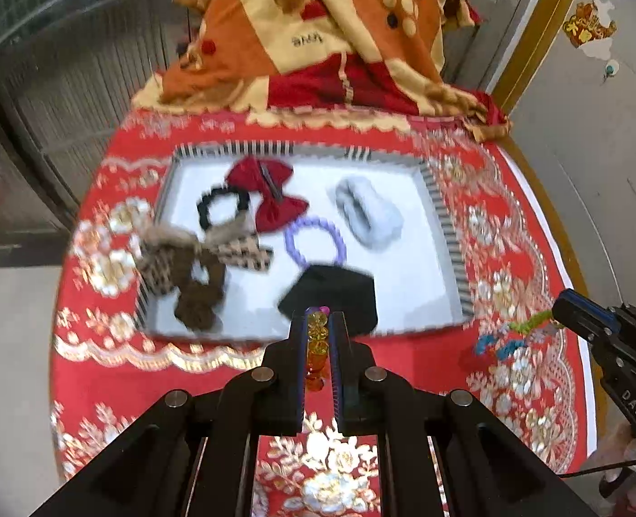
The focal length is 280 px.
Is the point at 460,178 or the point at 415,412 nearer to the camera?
the point at 415,412

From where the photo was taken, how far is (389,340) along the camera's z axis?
0.271m

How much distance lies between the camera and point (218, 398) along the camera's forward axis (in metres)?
0.073

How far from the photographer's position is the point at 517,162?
0.465 meters

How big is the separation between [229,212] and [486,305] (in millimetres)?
334

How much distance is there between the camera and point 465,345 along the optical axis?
10.95 inches

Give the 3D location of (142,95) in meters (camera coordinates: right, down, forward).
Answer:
(-0.328, -0.303, 0.381)

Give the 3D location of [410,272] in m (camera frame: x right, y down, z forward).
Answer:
(0.106, 0.016, 0.307)

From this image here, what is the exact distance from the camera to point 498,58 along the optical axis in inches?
21.38

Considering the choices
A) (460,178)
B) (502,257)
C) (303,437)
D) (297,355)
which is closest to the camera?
(297,355)

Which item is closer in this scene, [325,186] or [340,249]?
[340,249]

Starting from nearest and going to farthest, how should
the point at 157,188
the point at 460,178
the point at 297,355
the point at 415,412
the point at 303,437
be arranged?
the point at 415,412 < the point at 297,355 < the point at 303,437 < the point at 157,188 < the point at 460,178

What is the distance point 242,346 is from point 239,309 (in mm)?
37

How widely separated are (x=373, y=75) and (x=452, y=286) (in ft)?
1.333

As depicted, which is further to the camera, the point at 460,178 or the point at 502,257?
the point at 460,178

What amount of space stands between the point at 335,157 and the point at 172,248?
22.7 centimetres

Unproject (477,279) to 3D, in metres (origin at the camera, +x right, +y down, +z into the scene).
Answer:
(0.207, 0.028, 0.320)

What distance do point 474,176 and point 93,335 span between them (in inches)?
23.22

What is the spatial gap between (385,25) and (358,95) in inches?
7.37

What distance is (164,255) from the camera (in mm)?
241

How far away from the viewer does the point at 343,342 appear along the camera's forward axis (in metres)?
0.097

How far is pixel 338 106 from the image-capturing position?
16.86 inches

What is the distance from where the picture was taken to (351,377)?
0.264ft
